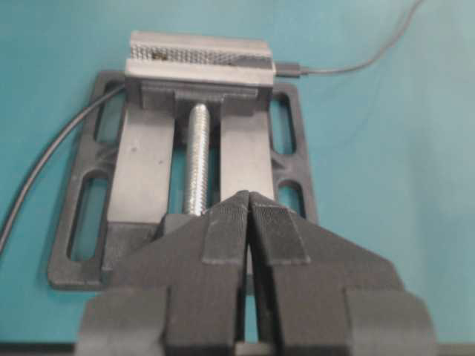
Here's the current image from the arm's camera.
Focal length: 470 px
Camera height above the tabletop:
266mm
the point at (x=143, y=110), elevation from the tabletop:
30mm
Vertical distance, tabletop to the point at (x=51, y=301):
0mm
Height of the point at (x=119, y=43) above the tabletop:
0mm
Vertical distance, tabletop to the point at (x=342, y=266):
201mm
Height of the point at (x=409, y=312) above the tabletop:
208mm
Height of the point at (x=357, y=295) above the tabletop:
206mm
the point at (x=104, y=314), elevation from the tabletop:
204mm
